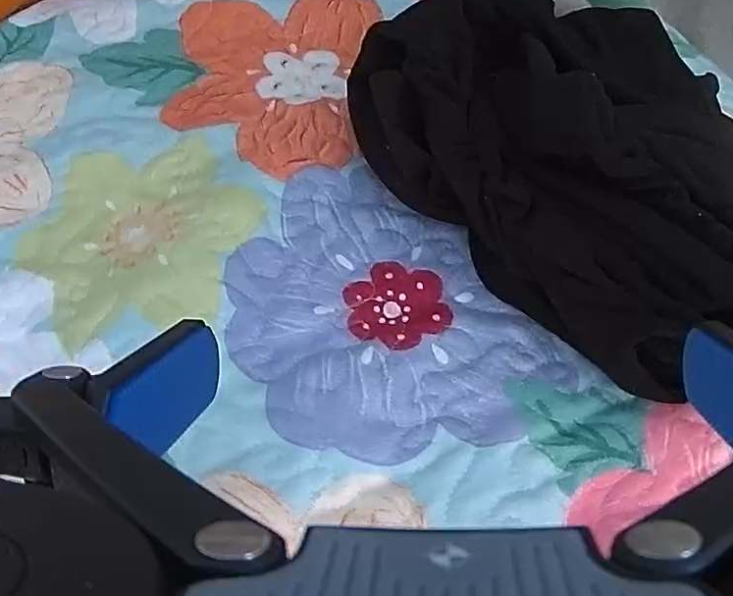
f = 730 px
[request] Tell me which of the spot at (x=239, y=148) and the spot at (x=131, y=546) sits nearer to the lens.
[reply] spot at (x=131, y=546)
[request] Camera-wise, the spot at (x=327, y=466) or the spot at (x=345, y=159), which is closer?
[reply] spot at (x=327, y=466)
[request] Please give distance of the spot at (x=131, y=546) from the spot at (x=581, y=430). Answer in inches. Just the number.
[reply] 10
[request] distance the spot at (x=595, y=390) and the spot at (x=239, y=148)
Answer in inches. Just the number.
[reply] 9
